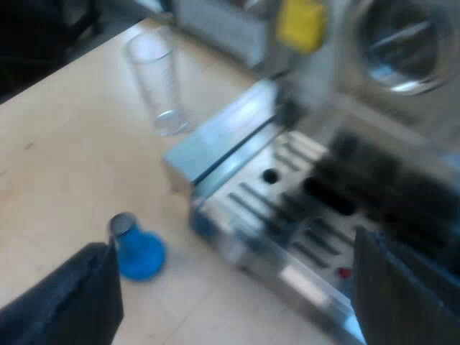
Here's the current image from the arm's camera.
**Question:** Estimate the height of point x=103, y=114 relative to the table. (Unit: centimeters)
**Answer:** It's 0.0 centimetres up.

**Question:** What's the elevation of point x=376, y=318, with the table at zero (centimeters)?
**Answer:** Its height is 29.2 centimetres.

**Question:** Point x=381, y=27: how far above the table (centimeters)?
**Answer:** Its height is 21.5 centimetres.

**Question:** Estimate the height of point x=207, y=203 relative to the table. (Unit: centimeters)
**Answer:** It's 5.6 centimetres up.

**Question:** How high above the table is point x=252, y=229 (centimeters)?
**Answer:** It's 5.7 centimetres up.

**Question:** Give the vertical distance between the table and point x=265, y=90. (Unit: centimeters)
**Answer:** It's 5.0 centimetres up.

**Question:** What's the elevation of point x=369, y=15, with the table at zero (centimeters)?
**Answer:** It's 22.2 centimetres up.

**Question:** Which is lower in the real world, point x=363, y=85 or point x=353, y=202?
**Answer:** It's point x=353, y=202.

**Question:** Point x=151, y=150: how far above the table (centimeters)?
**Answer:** Its height is 0.0 centimetres.

